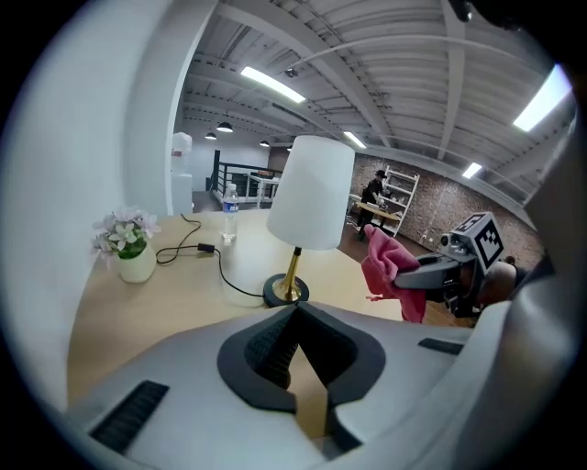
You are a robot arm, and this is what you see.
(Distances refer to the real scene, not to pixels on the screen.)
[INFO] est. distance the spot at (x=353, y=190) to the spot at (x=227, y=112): 5.35 metres
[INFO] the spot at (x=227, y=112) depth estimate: 3.51 metres
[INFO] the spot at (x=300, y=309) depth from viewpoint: 0.09 metres
